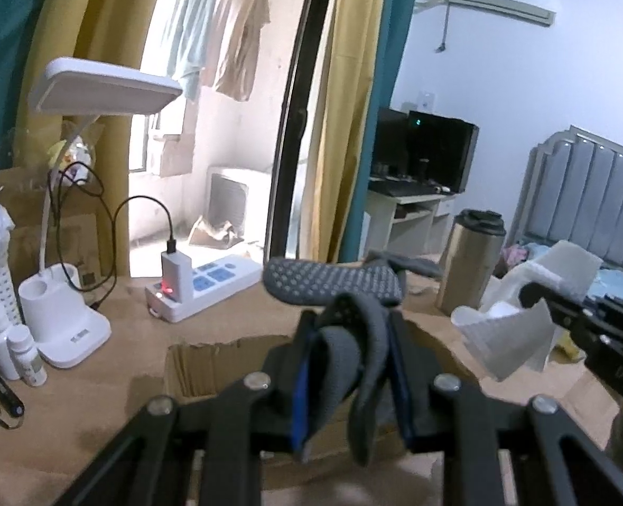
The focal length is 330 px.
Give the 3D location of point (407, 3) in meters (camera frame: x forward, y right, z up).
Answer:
(1.329, 0.484, 1.366)

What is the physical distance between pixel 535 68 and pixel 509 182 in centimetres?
85.0

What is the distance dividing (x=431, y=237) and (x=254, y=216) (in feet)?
4.217

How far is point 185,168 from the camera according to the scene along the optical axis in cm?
235.2

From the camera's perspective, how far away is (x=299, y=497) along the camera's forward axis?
8.12 inches

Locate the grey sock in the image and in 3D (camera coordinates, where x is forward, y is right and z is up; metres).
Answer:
(346,348), at (0.095, 0.010, -0.029)

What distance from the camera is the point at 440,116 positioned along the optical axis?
1739 millimetres

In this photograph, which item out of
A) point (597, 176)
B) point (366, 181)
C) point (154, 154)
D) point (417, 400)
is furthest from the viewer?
point (154, 154)

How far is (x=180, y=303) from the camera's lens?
39.1 centimetres

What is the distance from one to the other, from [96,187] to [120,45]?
0.240 meters

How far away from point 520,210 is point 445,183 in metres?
0.612

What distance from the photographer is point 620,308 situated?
0.464ft

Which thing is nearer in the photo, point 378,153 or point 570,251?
point 570,251

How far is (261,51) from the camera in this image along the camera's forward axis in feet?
4.821

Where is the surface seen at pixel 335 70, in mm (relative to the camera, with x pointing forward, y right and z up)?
(927, 65, 588)

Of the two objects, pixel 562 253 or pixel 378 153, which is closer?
pixel 562 253

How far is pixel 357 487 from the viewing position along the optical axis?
21.8cm

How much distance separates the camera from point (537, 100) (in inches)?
62.44
